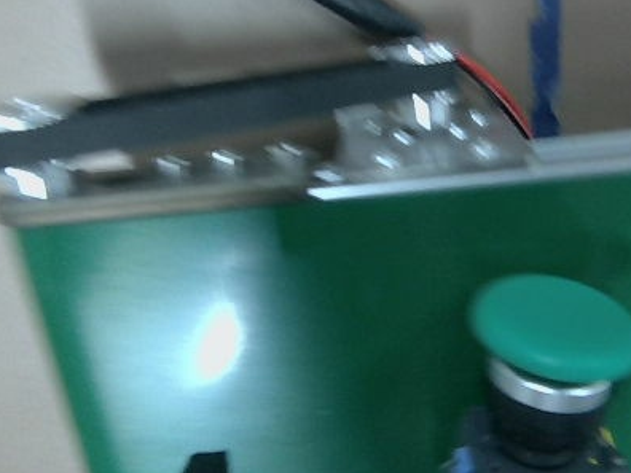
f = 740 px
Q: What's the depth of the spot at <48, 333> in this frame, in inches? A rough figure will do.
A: Estimated at 8 inches.
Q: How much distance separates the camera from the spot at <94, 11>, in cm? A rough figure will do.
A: It's 24 centimeters away.
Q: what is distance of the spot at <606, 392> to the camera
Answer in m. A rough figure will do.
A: That's 0.18 meters.
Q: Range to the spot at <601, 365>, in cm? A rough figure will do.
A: 17 centimeters.
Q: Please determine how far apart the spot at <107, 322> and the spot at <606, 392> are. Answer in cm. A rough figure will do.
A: Around 13 centimeters.
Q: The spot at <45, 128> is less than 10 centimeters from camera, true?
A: no
